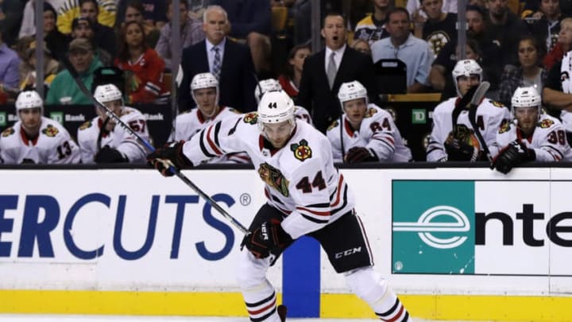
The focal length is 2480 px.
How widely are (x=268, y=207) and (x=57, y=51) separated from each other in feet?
20.6

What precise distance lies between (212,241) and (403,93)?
324 cm

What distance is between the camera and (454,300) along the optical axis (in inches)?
533

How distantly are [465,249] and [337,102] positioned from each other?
10.5 ft

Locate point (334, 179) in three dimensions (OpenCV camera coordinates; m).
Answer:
(0.23, 0.09, 11.89)

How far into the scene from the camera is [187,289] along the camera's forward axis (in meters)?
14.0

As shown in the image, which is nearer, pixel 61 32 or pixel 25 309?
pixel 25 309

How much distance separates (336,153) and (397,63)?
4.47 ft

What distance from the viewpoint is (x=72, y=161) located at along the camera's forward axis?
16.9m

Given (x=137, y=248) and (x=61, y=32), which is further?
(x=61, y=32)

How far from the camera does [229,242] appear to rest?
1398cm

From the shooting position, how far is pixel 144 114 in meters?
17.9

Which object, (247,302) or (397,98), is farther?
(397,98)

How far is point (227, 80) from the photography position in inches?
672

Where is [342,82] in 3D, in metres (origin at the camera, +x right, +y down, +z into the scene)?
(0.37, -0.53, 16.55)

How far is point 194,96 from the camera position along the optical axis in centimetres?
1648

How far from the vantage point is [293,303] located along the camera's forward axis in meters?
13.9

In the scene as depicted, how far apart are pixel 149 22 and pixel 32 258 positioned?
13.3 feet

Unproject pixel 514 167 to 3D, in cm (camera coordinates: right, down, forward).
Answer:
(124, 3, 1342)

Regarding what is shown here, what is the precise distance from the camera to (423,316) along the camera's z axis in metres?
13.6

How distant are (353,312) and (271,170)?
232 centimetres
